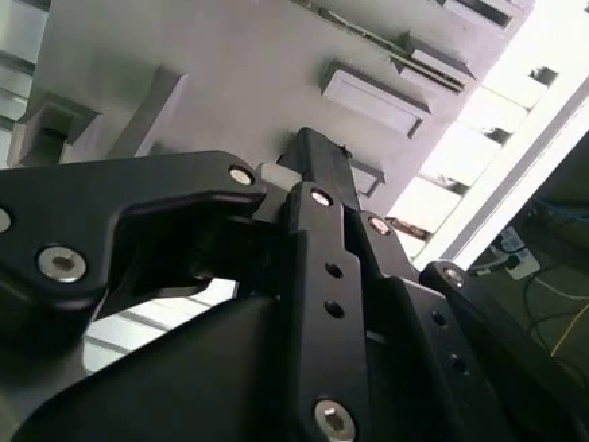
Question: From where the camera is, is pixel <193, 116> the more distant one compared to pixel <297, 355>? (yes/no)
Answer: yes

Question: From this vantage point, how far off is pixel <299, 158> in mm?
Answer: ~152 millimeters

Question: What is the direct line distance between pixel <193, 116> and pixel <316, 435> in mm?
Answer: ~251 millimeters

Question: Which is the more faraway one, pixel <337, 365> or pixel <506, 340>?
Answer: pixel <506, 340>

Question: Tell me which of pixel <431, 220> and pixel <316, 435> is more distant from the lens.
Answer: pixel <431, 220>

